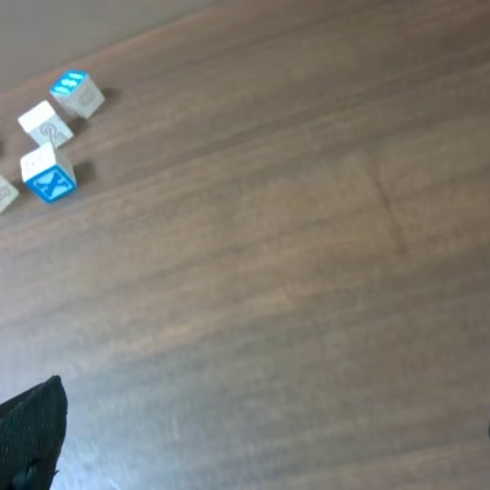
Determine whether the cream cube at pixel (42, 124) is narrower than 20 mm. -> nope
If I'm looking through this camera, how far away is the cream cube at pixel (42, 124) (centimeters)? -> 39.3
